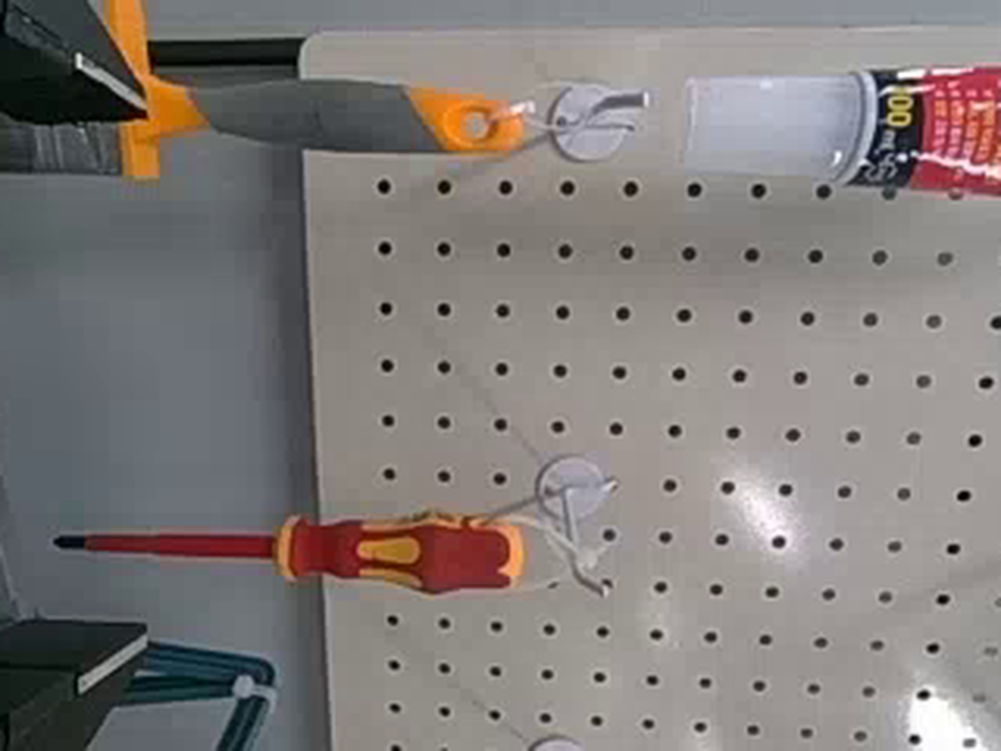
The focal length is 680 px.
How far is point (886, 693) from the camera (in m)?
0.365
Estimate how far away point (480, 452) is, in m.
0.350
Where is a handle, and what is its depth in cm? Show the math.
Location: (436, 555)
Edges: (276, 552), (523, 552)
Span in the image = 523 - 276 = 247 px
Physical span ≈ 9.9 cm
Depth = focal length * physical span / span in the image = 680 * 9.9 / 247 = 27.3 cm
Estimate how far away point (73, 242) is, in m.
0.369
